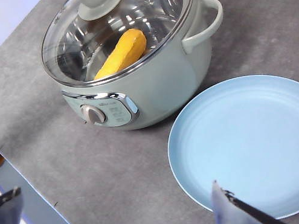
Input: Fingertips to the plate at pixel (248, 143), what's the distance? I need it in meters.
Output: 0.280m.
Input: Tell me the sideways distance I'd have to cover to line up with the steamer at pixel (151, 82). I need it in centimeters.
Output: 4.1cm right.
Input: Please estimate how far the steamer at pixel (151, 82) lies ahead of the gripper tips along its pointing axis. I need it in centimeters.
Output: 23.8cm.
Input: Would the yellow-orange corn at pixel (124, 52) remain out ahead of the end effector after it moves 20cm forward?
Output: Yep.
